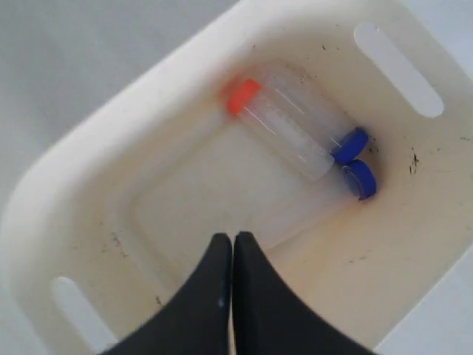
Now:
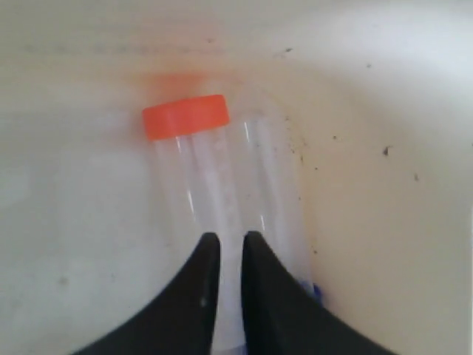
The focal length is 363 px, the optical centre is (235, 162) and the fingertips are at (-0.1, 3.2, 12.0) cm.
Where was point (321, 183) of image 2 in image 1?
[322, 80]
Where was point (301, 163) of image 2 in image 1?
[309, 79]
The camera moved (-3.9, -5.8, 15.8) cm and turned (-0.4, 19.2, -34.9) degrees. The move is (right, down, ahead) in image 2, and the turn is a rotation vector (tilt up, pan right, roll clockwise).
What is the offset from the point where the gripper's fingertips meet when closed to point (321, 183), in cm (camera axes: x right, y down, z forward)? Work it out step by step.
Match in image 1: (322, 80)
Lens distortion: small
Without the rotation = (322, 80) rotated by (0.4, -19.2, 34.9) degrees = (237, 108)
Disparity in x = 237 - 321 = -84 px
Pixels from centre = 237 - 235 = 2 px
Depth = (focal length * move right - pixels from centre * move ahead) / disparity = (363 * (-3.9) - 2 * 15.8) / (-84) = (-1415.7 - 31.6) / (-84) = -1447.3 / (-84) = 17.2 cm
Right of the camera = (x - centre x) * depth / focal length = (321 - 235) * 17.2 / 363 = 4.1 cm
Down from the camera = (y - centre y) * depth / focal length = (183 - 162) * 17.2 / 363 = 1.0 cm
Offset = (right, down, depth) - fingertips = (4.1, 1.0, 17.2) - (-0.1, 3.2, 12.0) = (4.2, -2.2, 5.2) cm
Between the fingers? no
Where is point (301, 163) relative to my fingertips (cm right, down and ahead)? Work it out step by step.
Match in image 1: (309, 79)
Lens distortion: small
Without the rotation = (309, 79) rotated by (0.4, -19.2, 34.9) degrees = (227, 99)
Disparity in x = 227 - 301 = -74 px
Pixels from centre = 227 - 235 = -8 px
Depth = (focal length * move right - pixels from centre * move ahead) / disparity = (363 * (-3.9) - (-8) * 15.8) / (-74) = (-1415.7 - (-126.4)) / (-74) = -1289.3 / (-74) = 17.4 cm
Right of the camera = (x - centre x) * depth / focal length = (301 - 235) * 17.4 / 363 = 3.2 cm
Down from the camera = (y - centre y) * depth / focal length = (163 - 162) * 17.4 / 363 = 0.0 cm
Offset = (right, down, depth) - fingertips = (3.2, 0.0, 17.4) - (-0.1, 3.2, 12.0) = (3.3, -3.2, 5.4) cm
Between the fingers? no
